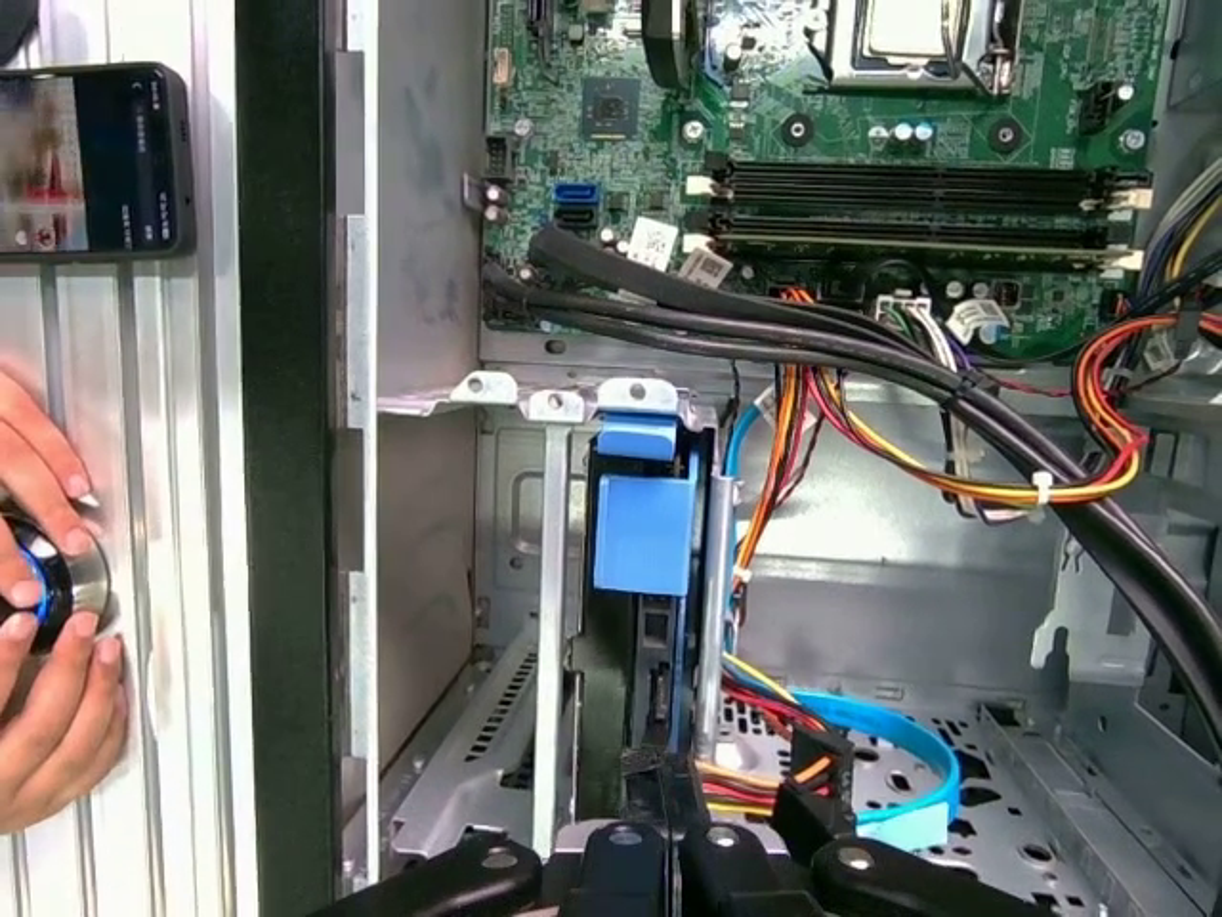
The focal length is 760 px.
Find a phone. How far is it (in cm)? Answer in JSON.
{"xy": [86, 161], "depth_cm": 32.0}
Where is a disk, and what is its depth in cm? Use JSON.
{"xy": [640, 633], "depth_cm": 17.6}
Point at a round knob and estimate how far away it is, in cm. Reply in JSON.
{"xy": [48, 583], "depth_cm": 34.2}
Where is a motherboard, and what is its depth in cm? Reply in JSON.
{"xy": [860, 134], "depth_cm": 27.8}
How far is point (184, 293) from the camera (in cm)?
33.8
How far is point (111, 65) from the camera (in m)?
0.313
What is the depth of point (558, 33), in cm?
28.5
